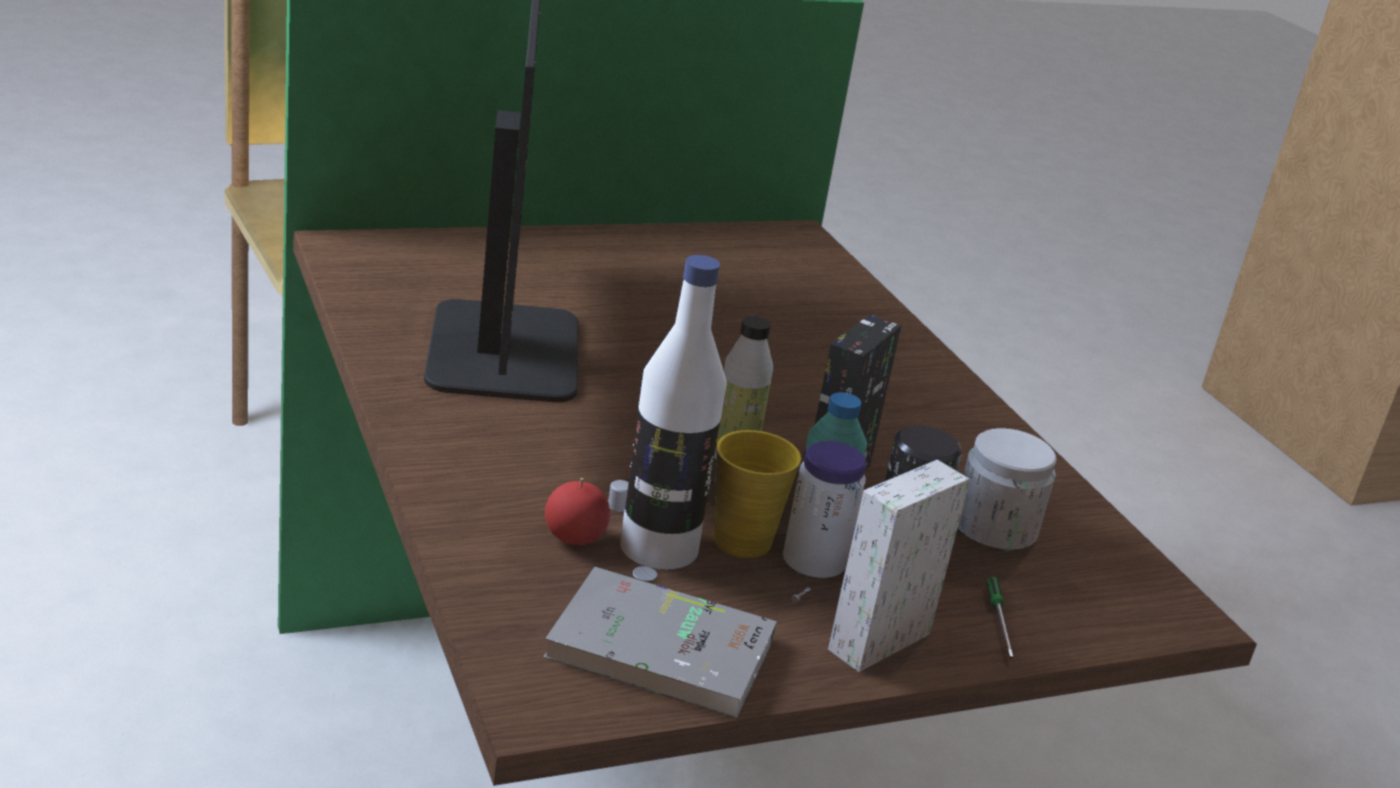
(1) how far the screwdriver seen at column 998, row 604 from the cylinder seen at column 618, row 495
In cm, please. Roughly is fine. Spell it out.
Solution: Thirty-eight centimetres
(2) the depth at the cylinder seen at column 618, row 495 in cm? Roughly is fine. Spell it out.
Solution: One hundred fifty-five centimetres
(3) The screwdriver seen at column 998, row 604 — depth in cm? Roughly is fine. Spell it out.
Solution: One hundred fifty centimetres
(4) distance camera the spot at column 875, row 625
In cm, please. Roughly is fine. Spell it out.
Solution: One hundred thirty-seven centimetres
(5) Find the real distance, not the image one, between the book seen at column 662, row 641 and the box seen at column 897, row 563. In cm, please. Roughly is fine. Spell it out.
Solution: Twenty-one centimetres
(6) For this image, determine the depth of the book seen at column 662, row 641. In cm, please. Roughly is fine. Spell it out.
Solution: One hundred thirty-six centimetres
